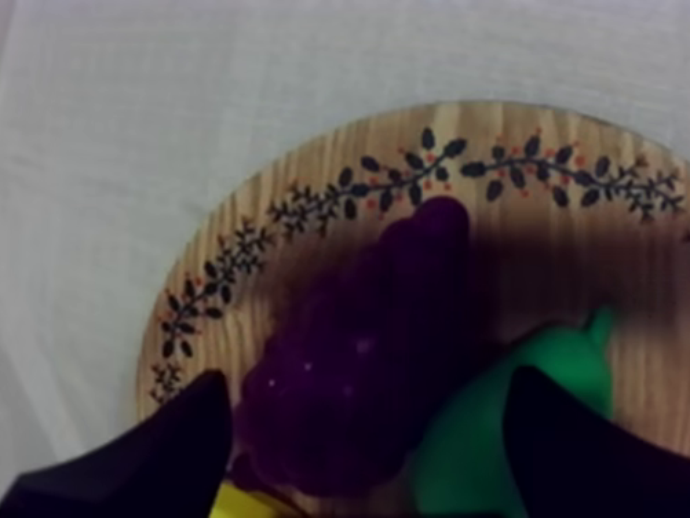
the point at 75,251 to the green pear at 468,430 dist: 236 millimeters
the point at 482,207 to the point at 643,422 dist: 108 millimeters
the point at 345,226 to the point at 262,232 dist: 36 millimeters
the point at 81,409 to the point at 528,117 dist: 293 millimeters
